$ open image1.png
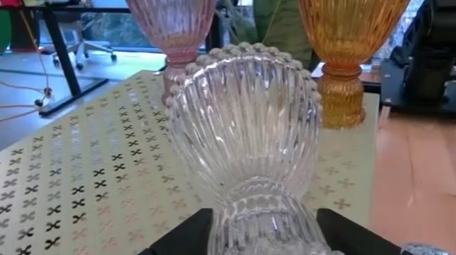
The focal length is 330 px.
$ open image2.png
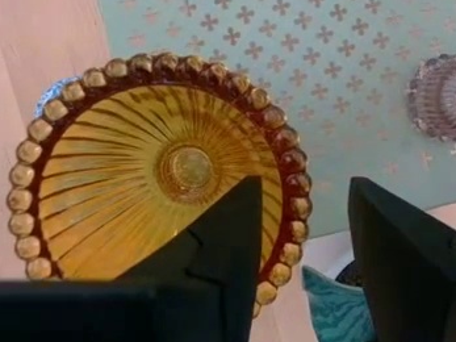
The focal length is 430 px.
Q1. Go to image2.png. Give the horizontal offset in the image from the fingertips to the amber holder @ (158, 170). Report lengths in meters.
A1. Best guess: 0.043 metres left.

